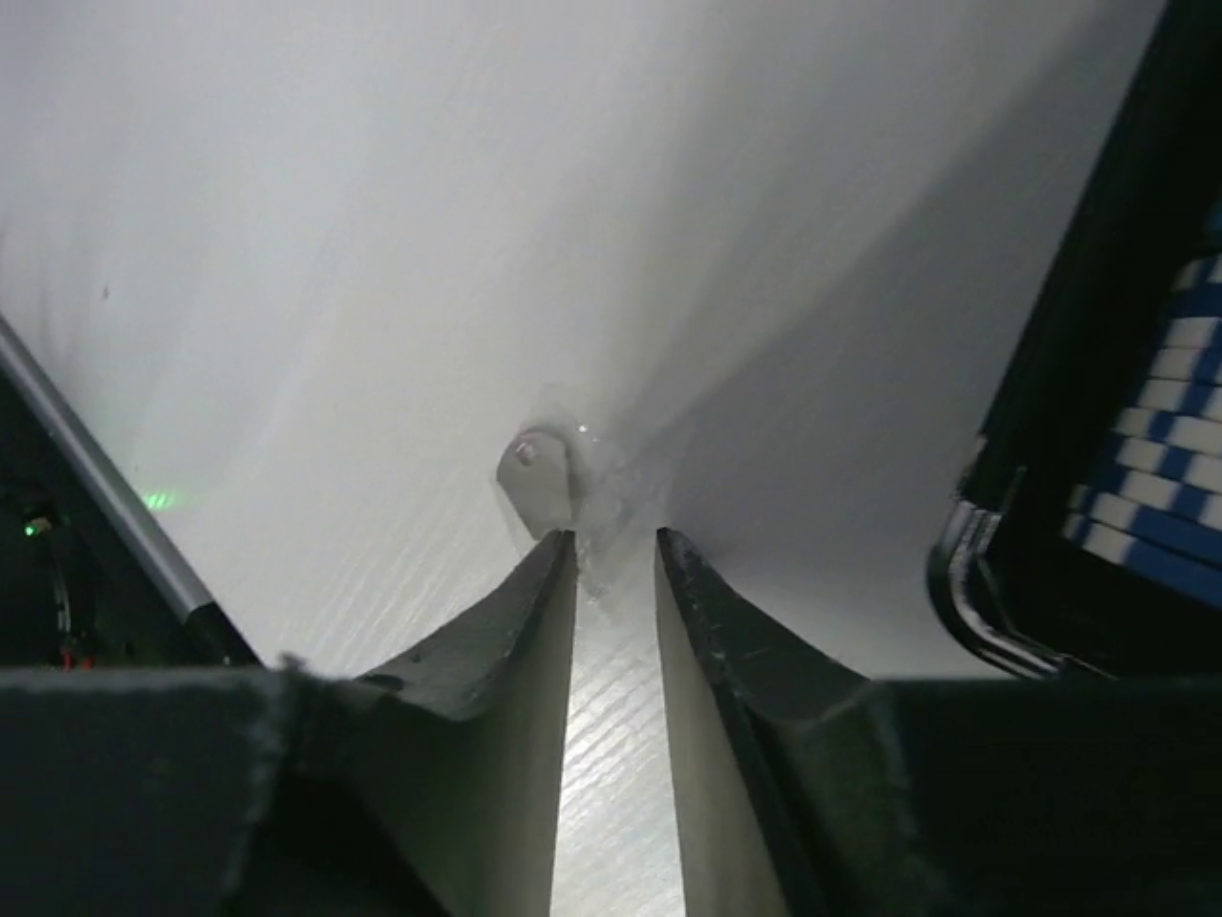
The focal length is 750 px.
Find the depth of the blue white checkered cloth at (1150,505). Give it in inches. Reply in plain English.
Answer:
The depth of the blue white checkered cloth at (1150,505) is 3.0 inches.
